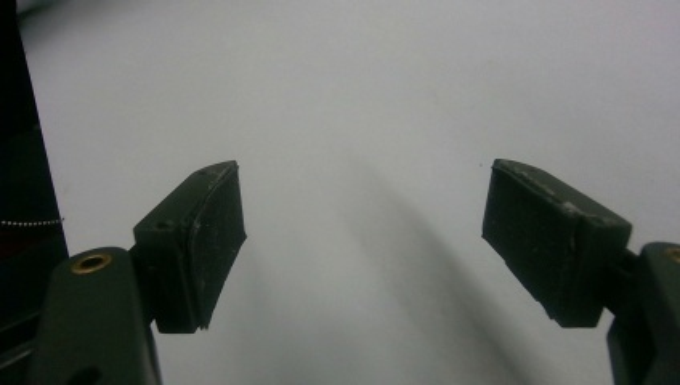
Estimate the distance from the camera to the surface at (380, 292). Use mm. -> 134 mm
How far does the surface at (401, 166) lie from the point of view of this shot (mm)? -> 157 mm
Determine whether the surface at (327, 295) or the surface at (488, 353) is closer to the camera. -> The surface at (488, 353)
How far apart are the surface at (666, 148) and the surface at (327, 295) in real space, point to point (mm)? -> 142 mm
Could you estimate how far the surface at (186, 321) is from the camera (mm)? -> 73 mm
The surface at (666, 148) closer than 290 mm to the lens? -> Yes
